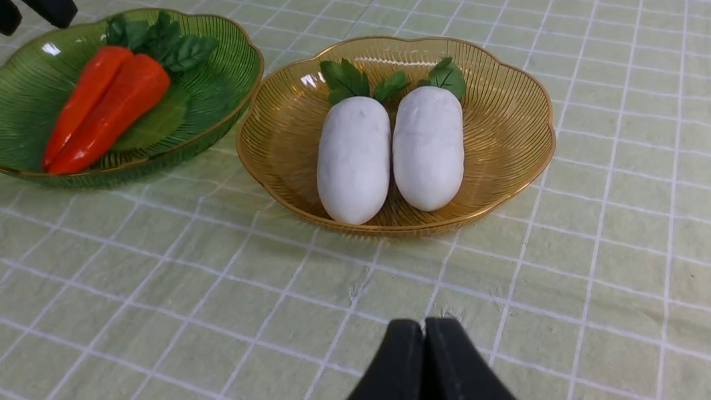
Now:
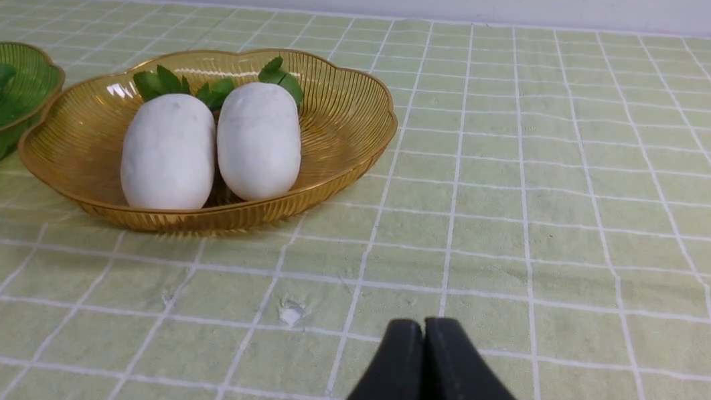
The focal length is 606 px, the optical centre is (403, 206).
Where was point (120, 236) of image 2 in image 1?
[315, 231]
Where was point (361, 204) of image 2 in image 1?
[513, 216]
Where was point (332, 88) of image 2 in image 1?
[494, 82]
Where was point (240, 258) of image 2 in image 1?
[408, 264]
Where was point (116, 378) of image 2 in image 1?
[318, 364]
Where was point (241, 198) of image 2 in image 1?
[411, 206]
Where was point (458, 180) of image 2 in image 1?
[607, 198]
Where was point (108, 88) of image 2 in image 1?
[302, 79]
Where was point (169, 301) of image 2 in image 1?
[354, 298]
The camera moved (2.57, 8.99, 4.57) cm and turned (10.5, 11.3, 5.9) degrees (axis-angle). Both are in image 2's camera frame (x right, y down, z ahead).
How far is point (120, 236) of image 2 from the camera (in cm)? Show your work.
Same point in image 1: (315, 231)
Lens distortion: small
Corrected for the turn = (315, 231) rotated by (-10.5, -11.3, -5.9) degrees = (193, 365)
Shift in y = 365 − 236 = 129 px
Pixels from centre = 365 − 206 = 159 px
Depth = (focal length × move down − pixels from centre × move ahead) / shift = (606 × 8.99 − 159 × 4.57) / 129 = (5447.94 − 726.63) / 129 = 4721.31 / 129 = 36.6 cm
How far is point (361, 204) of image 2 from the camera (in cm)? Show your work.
Same point in image 1: (513, 216)
Lens distortion: small
Corrected for the turn = (513, 216) rotated by (-10.5, -11.3, -5.9) degrees = (399, 322)
Shift in y = 322 − 204 = 118 px
Pixels from centre = 322 − 206 = 116 px
Depth = (focal length × move down − pixels from centre × move ahead) / shift = (606 × 8.99 − 116 × 4.57) / 118 = (5447.94 − 530.12) / 118 = 4917.82 / 118 = 41.7 cm
